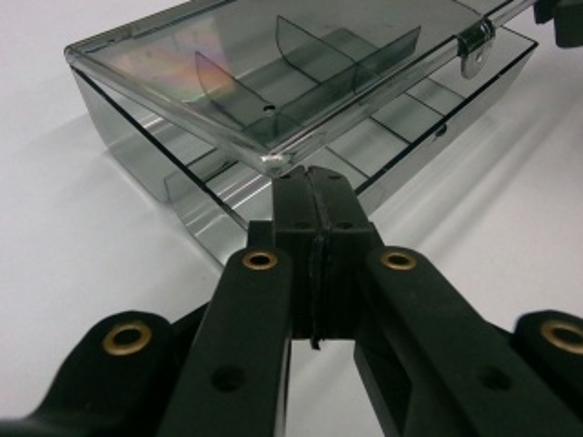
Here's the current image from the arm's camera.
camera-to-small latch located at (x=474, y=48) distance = 17.4 centimetres.
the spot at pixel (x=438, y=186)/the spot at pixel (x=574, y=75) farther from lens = The spot at pixel (x=574, y=75).
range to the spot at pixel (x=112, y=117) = 15.4 centimetres.
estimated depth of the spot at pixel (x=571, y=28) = 17.6 centimetres.
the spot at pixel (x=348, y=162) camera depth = 20.1 centimetres.
